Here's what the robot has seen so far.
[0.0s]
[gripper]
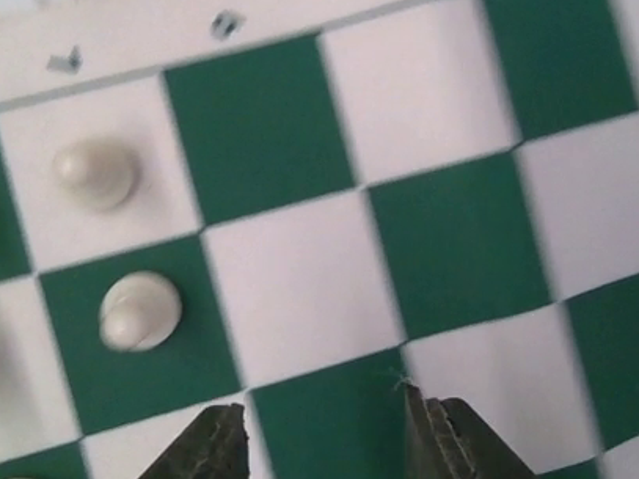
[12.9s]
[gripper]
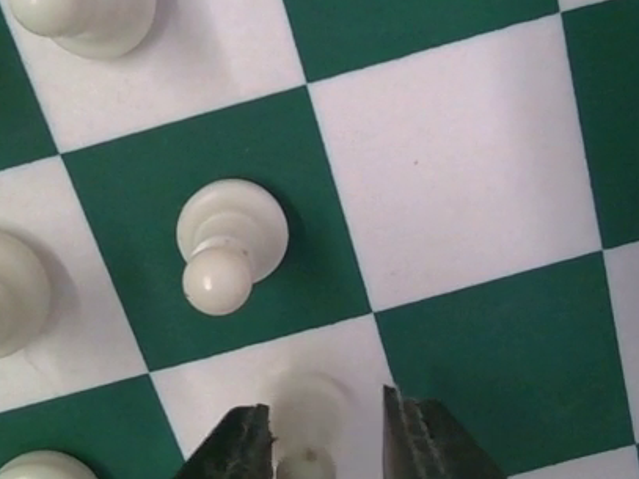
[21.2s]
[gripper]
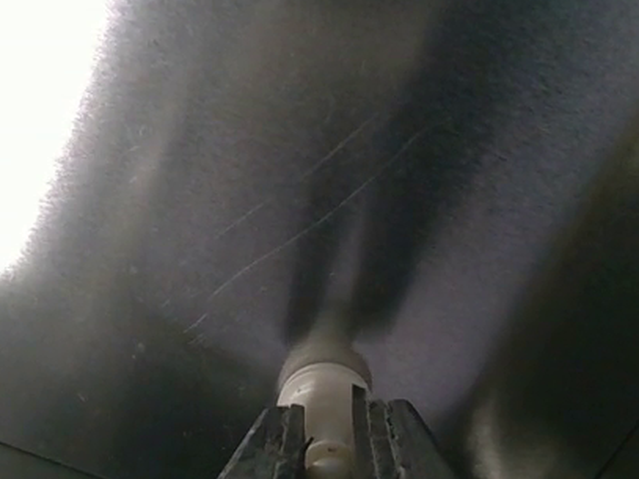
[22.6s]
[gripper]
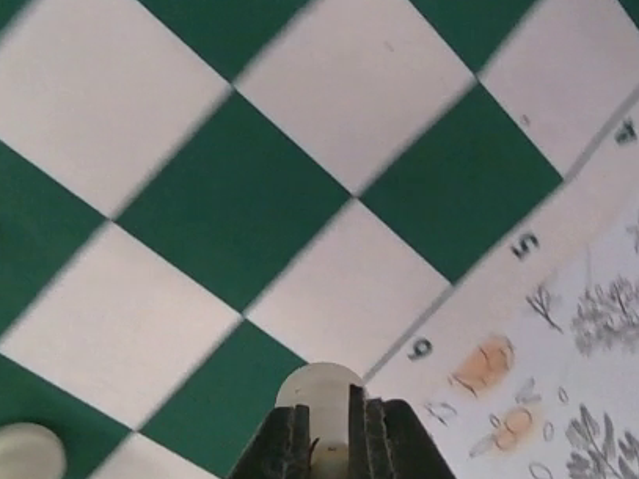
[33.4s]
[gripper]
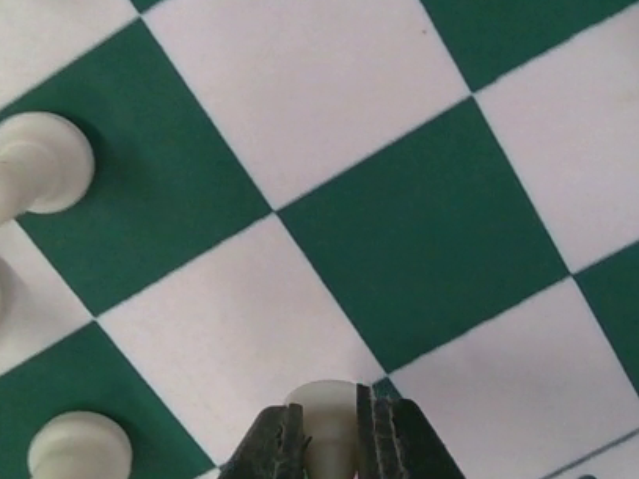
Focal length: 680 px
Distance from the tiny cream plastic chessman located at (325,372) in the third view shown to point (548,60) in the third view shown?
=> ~59 millimeters
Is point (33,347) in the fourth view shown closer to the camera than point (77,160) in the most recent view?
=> no
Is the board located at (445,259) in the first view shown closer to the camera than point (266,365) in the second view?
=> no
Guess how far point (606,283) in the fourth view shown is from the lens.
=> ~183 millimeters
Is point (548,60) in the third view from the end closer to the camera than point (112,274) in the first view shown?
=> yes
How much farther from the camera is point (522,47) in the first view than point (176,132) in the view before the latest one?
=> 21 millimeters
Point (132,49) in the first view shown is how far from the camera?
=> ~148 millimeters
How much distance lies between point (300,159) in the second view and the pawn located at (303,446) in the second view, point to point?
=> ~41 millimeters
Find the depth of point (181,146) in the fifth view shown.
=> ~107 millimeters
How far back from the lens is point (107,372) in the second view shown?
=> ~108 millimeters
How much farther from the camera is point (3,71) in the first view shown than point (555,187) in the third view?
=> 45 millimeters
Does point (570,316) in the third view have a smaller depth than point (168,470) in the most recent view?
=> yes
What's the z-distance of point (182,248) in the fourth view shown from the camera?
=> ~145 millimeters
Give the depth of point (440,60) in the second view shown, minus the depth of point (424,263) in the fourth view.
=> -69 millimeters
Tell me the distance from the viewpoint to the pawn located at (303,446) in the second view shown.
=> ~98 millimeters
